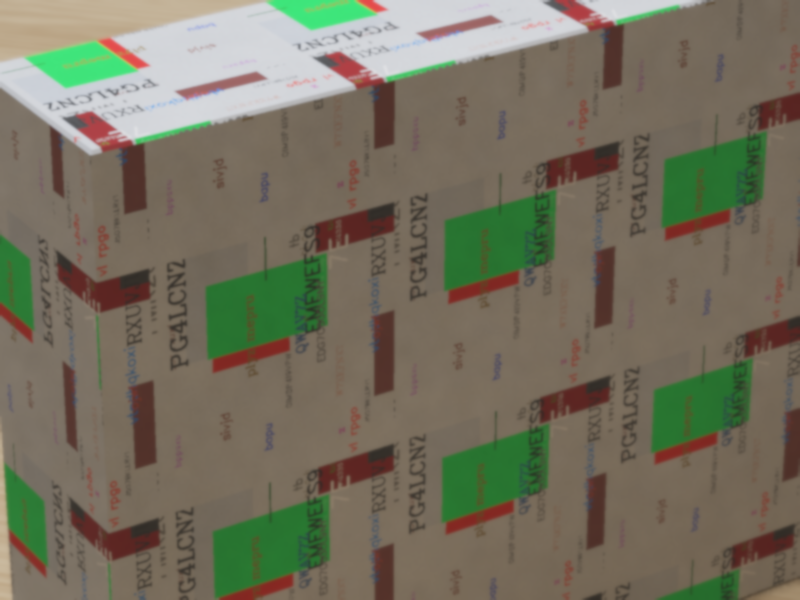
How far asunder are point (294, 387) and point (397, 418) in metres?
0.033

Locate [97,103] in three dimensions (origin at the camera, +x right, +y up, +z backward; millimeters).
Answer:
(-66, 43, -676)

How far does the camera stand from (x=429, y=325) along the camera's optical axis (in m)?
0.725

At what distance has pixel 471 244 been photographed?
0.722 metres

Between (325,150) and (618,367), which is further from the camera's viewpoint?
(618,367)

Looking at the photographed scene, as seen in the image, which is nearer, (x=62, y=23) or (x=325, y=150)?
(x=325, y=150)

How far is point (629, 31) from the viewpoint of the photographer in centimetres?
72.3

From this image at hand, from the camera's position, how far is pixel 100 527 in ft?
2.295

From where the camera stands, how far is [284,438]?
0.714 m

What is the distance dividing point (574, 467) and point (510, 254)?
68mm

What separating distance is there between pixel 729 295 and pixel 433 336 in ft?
0.296

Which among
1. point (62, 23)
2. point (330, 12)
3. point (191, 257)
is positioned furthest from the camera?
point (62, 23)

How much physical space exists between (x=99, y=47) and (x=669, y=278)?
156mm

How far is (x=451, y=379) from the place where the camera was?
28.94 inches

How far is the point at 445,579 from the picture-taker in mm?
760

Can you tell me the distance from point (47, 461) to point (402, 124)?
115 millimetres

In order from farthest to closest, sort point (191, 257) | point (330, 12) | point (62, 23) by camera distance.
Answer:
point (62, 23), point (330, 12), point (191, 257)

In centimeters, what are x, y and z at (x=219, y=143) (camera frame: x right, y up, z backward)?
(-3.9, 3.4, -67.1)

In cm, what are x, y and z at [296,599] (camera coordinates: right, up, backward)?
(-2.5, -7.2, -73.6)

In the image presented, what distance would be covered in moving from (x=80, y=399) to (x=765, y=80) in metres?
0.189

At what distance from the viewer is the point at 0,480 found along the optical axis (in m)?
0.878

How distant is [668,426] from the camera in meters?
0.782
